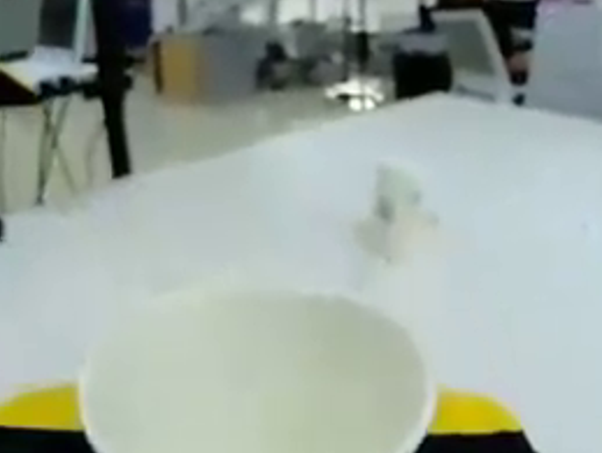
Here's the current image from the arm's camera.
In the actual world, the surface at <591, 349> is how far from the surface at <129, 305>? 336 millimeters
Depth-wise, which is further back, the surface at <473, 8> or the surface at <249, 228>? the surface at <473, 8>
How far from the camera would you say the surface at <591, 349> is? 290 millimeters
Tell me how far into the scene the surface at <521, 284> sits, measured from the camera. 373 millimeters
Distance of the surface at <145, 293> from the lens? 369 millimeters
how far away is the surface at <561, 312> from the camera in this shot 332 millimeters
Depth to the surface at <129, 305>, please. 354 millimeters
